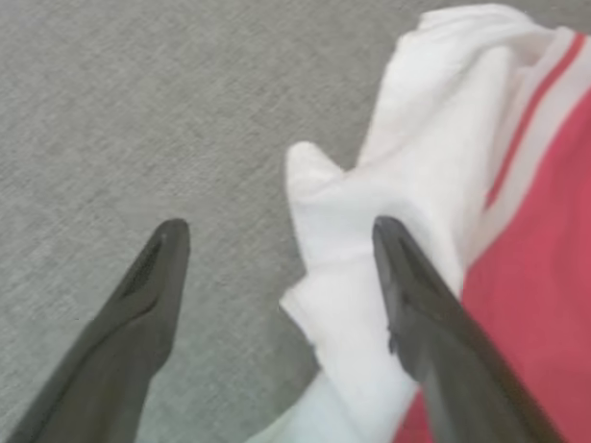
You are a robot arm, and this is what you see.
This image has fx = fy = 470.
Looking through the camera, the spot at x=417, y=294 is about 3.3 inches away.
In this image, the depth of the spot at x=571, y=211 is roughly 5.4 inches.
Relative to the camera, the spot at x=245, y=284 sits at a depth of 5.4 inches.
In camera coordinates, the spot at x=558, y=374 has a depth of 4.9 inches.
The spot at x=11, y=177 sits 5.7 inches from the camera.
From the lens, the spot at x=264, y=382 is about 5.2 inches away.
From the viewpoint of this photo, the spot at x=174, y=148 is 5.8 inches away.
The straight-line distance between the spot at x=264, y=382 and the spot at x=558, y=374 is 3.1 inches.
